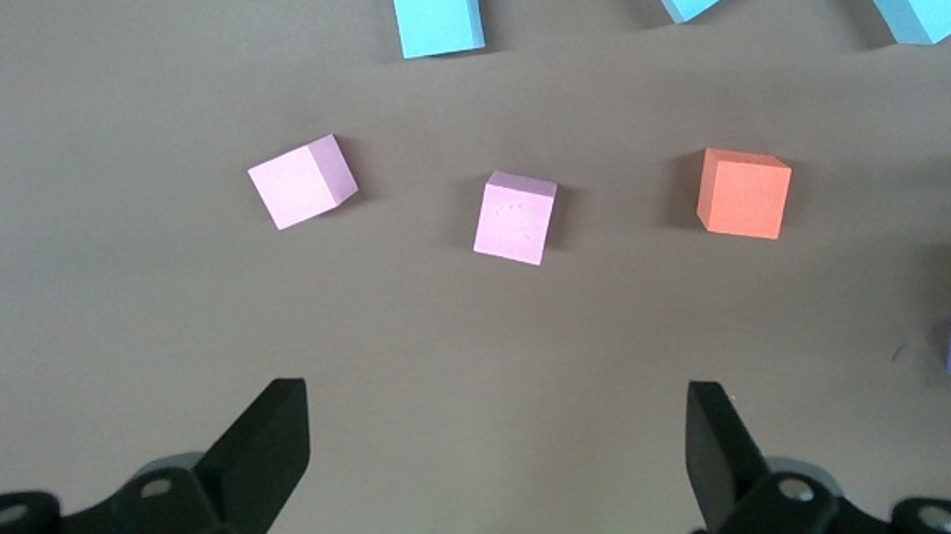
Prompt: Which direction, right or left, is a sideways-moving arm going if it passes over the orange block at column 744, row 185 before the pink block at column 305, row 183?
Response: left

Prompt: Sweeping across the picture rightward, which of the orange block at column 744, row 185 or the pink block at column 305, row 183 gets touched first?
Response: the pink block

